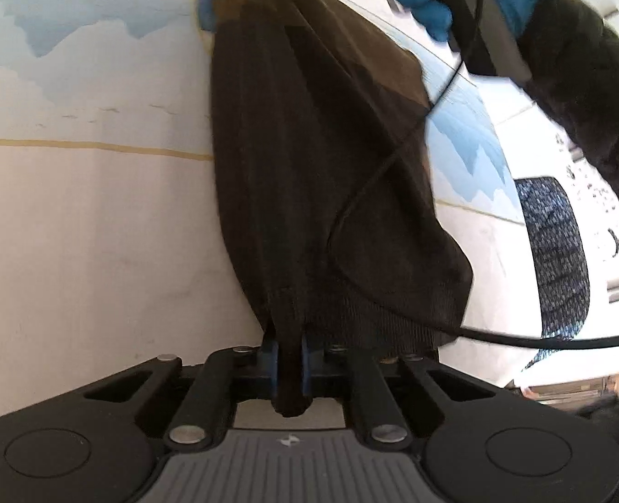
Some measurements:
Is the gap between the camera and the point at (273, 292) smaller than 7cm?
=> No
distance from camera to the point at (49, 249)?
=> 10.7cm
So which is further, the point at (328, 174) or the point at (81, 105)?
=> The point at (328, 174)
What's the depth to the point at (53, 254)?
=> 10.8cm
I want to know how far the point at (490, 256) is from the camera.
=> 33.5cm
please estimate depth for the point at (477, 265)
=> 30.7cm
